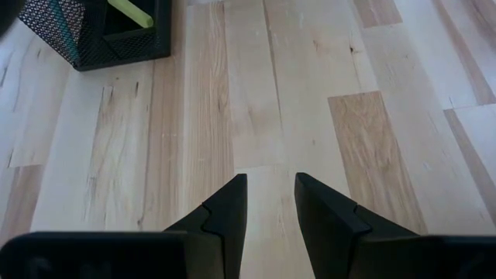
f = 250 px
Looking at this frame, how far are the fingertips from the organizer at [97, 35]? In millimetres, please. No need to be exact. 232
